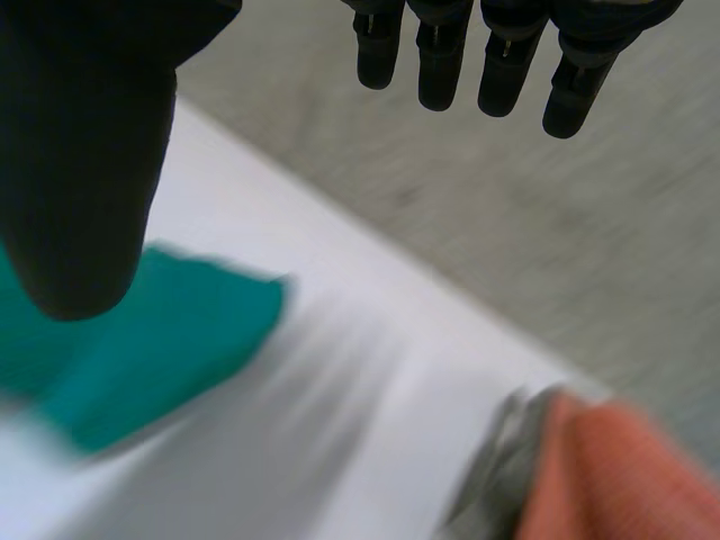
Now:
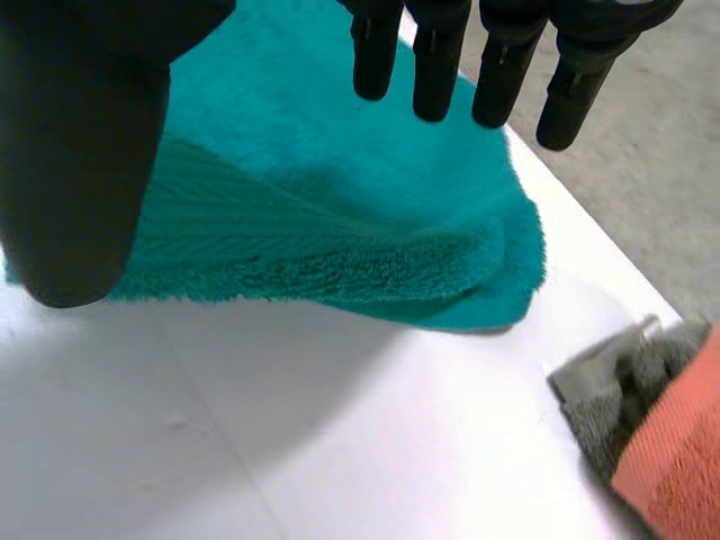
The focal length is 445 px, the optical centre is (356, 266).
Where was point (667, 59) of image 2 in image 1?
[464, 151]
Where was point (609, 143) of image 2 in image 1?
[442, 223]
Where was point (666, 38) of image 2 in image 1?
[458, 135]
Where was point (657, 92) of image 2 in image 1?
[465, 178]
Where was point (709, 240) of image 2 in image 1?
[541, 286]
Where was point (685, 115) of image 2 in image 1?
[492, 192]
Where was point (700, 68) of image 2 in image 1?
[490, 155]
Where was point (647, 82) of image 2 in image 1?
[455, 171]
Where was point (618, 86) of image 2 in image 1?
[434, 176]
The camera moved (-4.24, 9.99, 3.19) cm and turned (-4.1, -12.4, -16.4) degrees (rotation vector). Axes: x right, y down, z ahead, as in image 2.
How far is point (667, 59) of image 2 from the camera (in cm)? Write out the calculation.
Same point in image 1: (464, 151)
Lens distortion: small
Corrected for the turn = (464, 151) rotated by (4.1, 12.4, 16.4) degrees = (613, 159)
Disparity in y = 159 - 59 = 100 px
Pixels from centre = 159 - 266 = -107 px
Depth = (focal length · move down - pixels from centre · move ahead) / disparity = (445 · 9.99 - (-107) · 3.19) / 100 = (4445.55 - (-341.33)) / 100 = 4786.88 / 100 = 47.9 cm
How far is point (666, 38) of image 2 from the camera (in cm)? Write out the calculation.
Same point in image 1: (458, 135)
Lens distortion: small
Corrected for the turn = (458, 135) rotated by (4.1, 12.4, 16.4) degrees = (612, 140)
Disparity in y = 140 - 38 = 102 px
Pixels from centre = 140 - 266 = -126 px
Depth = (focal length · move down - pixels from centre · move ahead) / disparity = (445 · 9.99 - (-126) · 3.19) / 102 = (4445.55 - (-401.94)) / 102 = 4847.49 / 102 = 47.5 cm
